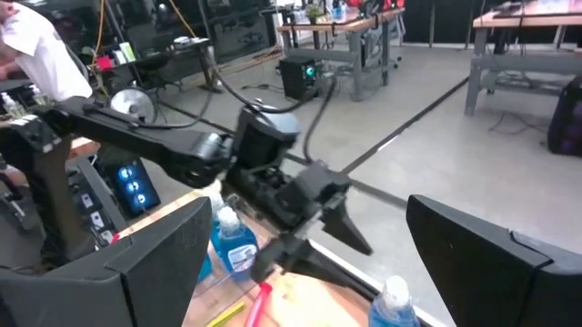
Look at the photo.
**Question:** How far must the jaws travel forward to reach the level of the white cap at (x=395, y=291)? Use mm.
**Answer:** 183

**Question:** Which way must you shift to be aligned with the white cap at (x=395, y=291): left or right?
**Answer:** right

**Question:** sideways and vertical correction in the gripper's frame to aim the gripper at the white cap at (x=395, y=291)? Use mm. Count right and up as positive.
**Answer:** [117, -218]

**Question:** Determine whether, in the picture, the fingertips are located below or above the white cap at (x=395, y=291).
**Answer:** above

